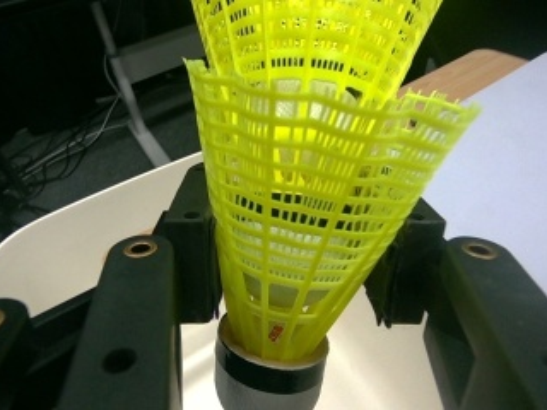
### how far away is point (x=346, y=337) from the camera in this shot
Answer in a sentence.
The depth is 10.4 in.

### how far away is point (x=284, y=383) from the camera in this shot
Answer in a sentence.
The depth is 3.4 in.

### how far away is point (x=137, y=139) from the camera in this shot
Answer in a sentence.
The depth is 62.3 in.

